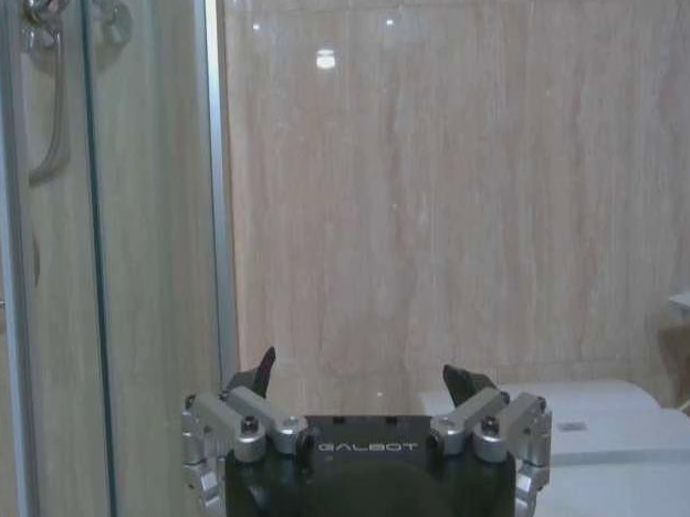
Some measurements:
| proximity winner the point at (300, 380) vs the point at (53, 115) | the point at (53, 115) |
